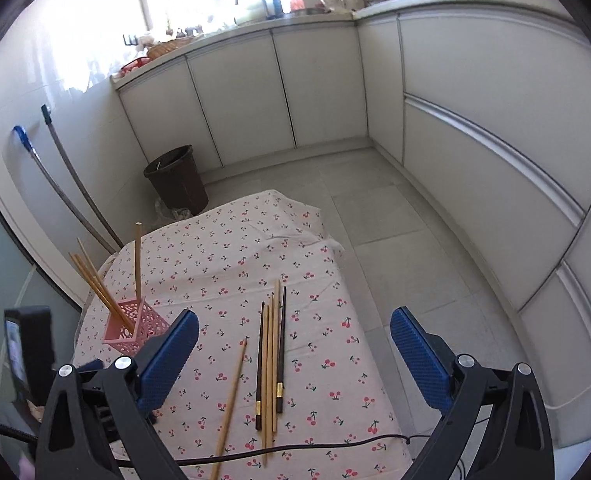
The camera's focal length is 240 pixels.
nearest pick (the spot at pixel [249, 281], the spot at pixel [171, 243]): the spot at pixel [249, 281]
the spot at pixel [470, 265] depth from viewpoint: 24.3 inches
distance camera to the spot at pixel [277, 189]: 43.9 inches
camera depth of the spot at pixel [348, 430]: 8.4 inches
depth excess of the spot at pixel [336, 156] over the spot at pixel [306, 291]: 34.0 inches
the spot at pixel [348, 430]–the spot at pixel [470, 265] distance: 25.9 inches
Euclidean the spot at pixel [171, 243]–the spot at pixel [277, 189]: 26.7 inches
